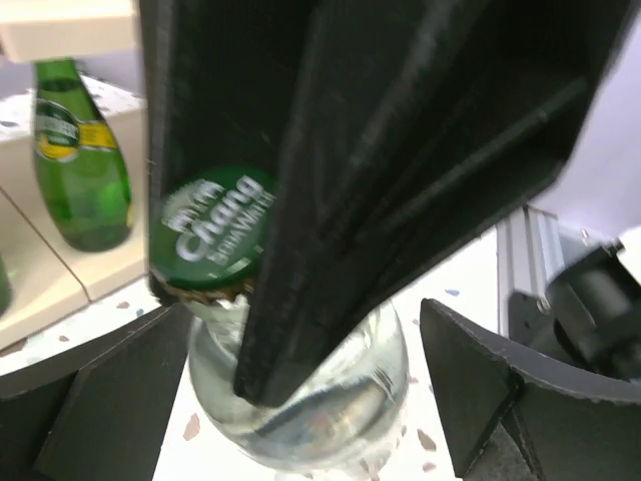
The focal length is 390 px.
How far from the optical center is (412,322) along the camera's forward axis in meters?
0.407

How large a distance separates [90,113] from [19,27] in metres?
0.095

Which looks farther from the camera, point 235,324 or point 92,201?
point 92,201

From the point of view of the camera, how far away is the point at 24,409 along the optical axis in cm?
6.5

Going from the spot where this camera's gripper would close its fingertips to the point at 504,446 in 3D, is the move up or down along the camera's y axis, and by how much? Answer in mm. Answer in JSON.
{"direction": "down", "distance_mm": 18}

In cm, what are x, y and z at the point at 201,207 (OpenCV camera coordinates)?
(-2.1, -0.6, 6.7)

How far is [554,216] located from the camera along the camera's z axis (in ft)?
1.940

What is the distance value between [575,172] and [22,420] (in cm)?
63.8

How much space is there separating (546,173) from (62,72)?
0.316 m

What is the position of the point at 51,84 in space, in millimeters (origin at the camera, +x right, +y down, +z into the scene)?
(-192, -111, 269)

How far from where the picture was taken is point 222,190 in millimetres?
68

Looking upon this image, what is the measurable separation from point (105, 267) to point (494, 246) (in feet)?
1.512

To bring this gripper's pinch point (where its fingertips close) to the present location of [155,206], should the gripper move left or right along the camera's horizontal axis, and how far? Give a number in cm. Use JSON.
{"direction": "left", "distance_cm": 2.5}

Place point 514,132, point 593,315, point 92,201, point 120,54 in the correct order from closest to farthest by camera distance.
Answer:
point 514,132
point 593,315
point 92,201
point 120,54

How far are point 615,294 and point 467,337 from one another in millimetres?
245

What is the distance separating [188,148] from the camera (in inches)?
2.80

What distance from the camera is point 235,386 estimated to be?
7.1 cm

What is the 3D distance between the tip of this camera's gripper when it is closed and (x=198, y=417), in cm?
20.9

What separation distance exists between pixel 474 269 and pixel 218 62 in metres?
0.471

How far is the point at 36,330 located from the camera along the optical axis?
318 mm

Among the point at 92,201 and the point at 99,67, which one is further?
the point at 99,67

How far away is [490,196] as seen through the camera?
7.7 cm

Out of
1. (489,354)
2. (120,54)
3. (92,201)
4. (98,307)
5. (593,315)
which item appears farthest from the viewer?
(120,54)

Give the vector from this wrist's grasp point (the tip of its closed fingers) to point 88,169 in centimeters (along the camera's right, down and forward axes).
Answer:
(-17.9, -8.2, 15.6)

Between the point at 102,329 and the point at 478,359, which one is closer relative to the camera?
the point at 478,359

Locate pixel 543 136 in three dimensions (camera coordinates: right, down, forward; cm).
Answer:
(4.3, -2.1, 7.6)

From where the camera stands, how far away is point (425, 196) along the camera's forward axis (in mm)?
60
